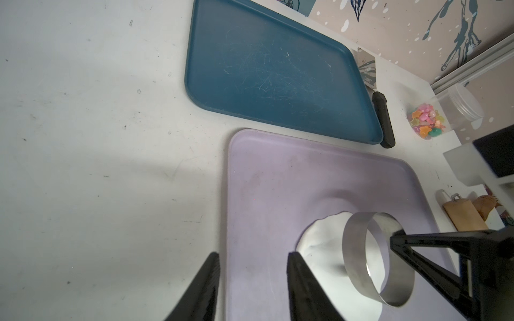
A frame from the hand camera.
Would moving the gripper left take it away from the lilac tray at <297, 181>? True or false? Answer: True.
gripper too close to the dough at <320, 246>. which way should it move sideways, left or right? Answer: left
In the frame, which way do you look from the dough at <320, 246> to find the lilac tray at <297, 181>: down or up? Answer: up
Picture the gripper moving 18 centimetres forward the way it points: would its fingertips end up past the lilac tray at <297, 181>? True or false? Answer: True.
